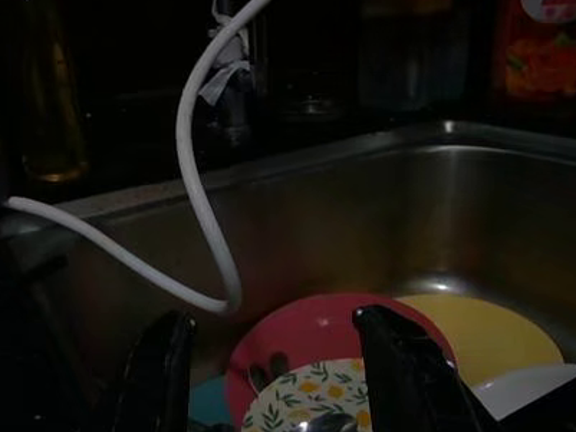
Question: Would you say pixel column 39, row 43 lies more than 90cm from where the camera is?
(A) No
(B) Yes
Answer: A

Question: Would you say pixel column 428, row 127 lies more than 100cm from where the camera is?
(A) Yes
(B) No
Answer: B

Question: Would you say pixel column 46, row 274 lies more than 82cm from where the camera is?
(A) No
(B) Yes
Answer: A

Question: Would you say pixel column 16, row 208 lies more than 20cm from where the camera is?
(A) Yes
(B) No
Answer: A

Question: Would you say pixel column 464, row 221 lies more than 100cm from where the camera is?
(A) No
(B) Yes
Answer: A

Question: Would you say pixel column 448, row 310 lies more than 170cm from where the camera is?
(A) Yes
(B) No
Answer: B

